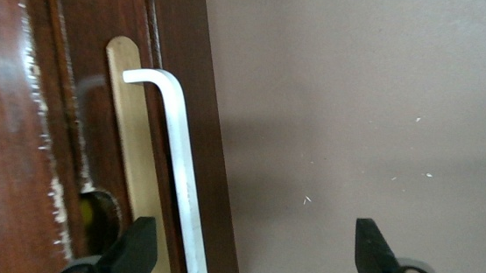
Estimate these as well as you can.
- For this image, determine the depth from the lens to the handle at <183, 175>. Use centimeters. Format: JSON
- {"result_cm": 20.0}
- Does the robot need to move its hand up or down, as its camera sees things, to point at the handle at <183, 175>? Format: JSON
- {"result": "up"}
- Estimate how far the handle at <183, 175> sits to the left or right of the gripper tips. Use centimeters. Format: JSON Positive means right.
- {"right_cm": -4.5}
